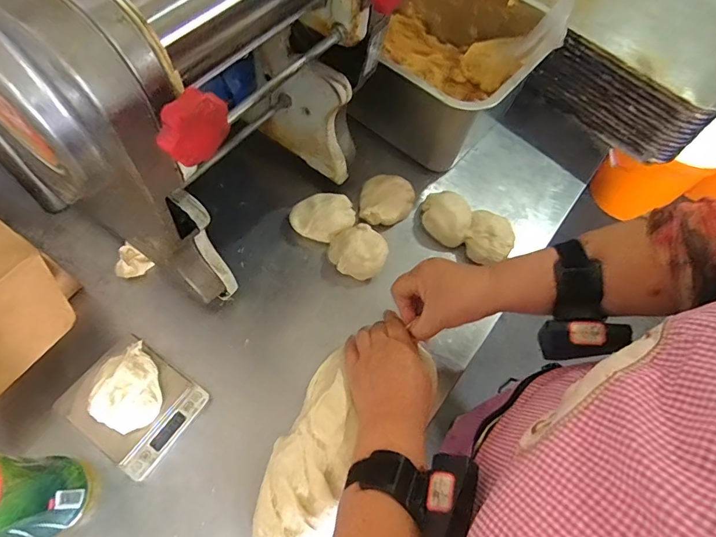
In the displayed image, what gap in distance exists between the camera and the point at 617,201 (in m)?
1.600

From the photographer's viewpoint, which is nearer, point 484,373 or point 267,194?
point 267,194

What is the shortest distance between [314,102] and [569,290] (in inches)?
13.42

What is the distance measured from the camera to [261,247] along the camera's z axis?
22.18 inches

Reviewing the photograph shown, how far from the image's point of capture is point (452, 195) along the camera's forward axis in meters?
0.584

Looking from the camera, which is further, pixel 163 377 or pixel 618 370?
pixel 163 377

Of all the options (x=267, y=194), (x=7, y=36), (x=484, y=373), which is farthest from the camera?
(x=484, y=373)

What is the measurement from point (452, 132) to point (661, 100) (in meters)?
0.300

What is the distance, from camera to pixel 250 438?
461 mm

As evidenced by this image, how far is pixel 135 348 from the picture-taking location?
17.86 inches

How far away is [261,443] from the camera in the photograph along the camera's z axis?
460 mm

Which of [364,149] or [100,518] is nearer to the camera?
[100,518]

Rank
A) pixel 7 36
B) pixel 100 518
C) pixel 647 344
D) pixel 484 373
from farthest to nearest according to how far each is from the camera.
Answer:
pixel 484 373
pixel 100 518
pixel 647 344
pixel 7 36

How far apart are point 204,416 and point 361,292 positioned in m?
0.232

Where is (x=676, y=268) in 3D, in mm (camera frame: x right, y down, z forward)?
(247, 0, 337)

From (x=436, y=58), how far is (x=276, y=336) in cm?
49.3

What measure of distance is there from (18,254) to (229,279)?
21.4 centimetres

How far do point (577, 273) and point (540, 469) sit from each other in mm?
186

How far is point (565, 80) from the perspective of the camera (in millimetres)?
684

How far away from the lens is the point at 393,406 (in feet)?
1.299

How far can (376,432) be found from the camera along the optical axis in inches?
15.05

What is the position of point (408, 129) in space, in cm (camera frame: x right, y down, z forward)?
(7.4, -20.4, 63.4)

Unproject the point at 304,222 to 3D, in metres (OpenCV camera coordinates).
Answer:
(-0.071, -0.060, 0.566)
